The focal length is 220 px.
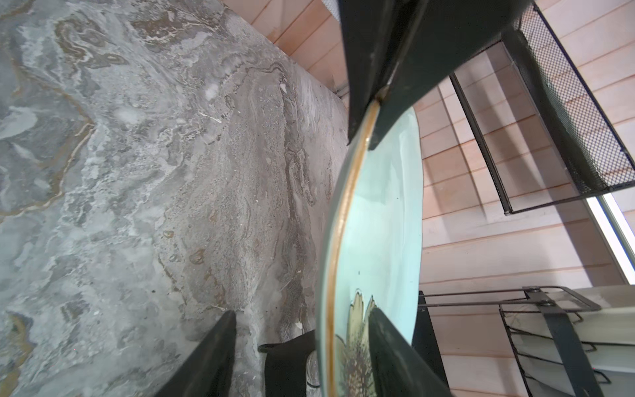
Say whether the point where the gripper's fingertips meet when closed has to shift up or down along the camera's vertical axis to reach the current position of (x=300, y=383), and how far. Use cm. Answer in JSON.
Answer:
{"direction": "down", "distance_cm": 9.0}

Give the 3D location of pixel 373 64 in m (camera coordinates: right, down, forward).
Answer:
(0.023, -0.038, 0.070)

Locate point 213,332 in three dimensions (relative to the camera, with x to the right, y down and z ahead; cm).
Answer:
(-2.9, 4.3, 7.4)

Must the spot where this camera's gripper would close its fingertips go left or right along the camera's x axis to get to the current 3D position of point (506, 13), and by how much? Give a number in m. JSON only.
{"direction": "right", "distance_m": 0.045}

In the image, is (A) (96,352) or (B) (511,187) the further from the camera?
(B) (511,187)

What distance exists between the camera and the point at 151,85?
23.4cm

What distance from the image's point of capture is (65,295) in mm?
146

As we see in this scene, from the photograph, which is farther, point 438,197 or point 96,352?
point 438,197

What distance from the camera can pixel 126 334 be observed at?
0.16 m

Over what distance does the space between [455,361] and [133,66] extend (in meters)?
0.75

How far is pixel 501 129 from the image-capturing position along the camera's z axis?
490mm

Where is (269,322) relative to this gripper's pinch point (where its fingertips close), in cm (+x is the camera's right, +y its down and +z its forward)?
(-3.7, 8.6, 15.9)

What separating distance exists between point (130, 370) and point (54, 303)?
2.57 inches

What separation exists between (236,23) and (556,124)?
22.21 inches

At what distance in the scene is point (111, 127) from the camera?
195mm

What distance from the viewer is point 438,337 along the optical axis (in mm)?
524

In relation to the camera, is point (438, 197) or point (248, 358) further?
point (438, 197)

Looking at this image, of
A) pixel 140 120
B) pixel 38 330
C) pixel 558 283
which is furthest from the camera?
pixel 558 283

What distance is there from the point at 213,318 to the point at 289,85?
413mm

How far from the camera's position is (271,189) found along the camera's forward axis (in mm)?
323

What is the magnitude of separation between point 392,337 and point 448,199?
1.858 ft

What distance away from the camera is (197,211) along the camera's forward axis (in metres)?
0.23

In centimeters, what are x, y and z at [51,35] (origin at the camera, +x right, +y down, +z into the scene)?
(-20.6, -12.3, 18.2)

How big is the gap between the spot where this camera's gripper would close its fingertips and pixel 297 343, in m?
0.13

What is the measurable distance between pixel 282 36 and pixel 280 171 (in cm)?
37.3

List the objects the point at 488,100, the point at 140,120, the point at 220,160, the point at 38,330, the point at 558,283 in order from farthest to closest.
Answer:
the point at 488,100
the point at 558,283
the point at 220,160
the point at 140,120
the point at 38,330

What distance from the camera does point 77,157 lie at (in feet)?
0.56
